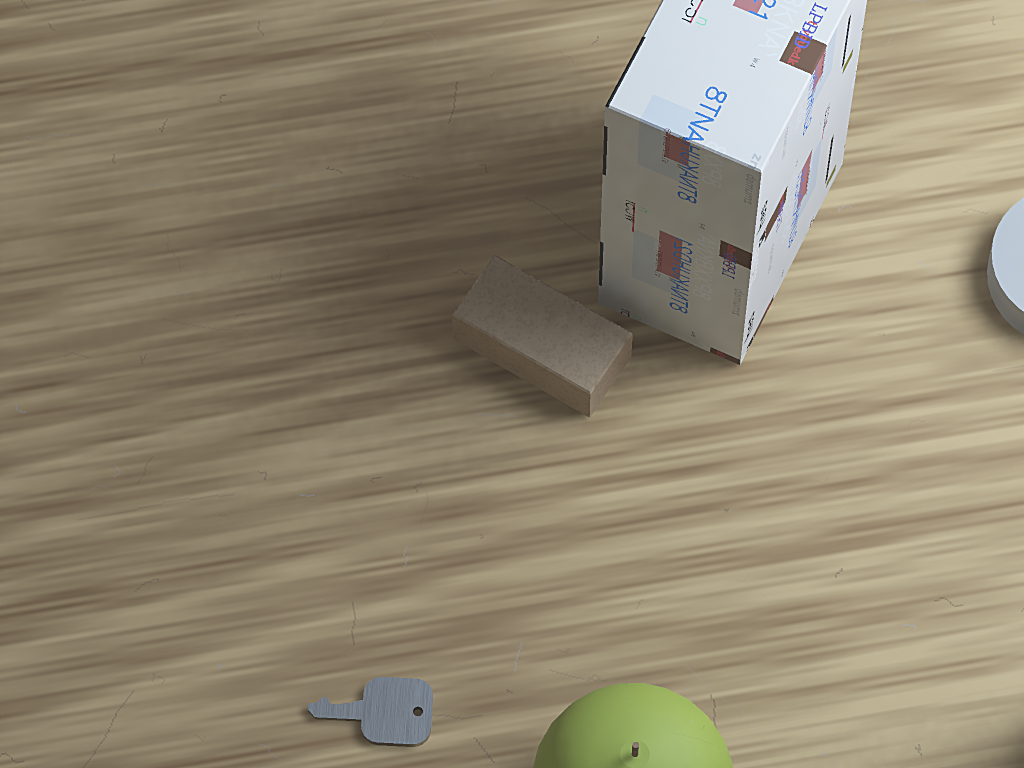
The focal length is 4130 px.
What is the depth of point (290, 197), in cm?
171.0
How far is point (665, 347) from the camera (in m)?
1.681
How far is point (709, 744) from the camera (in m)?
1.549
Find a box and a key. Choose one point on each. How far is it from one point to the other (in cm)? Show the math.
Box: pixel (722, 160), depth ≈ 152.6 cm
Key: pixel (386, 711), depth ≈ 161.4 cm
Offset across the image ≈ 24.6 cm
Depth offset = 161.4 - 152.6 = 8.8 cm
Straight-line distance = sqrt(offset across the image^2 + depth offset^2) = sqrt(24.6^2 + 8.8^2) = 26.1 cm
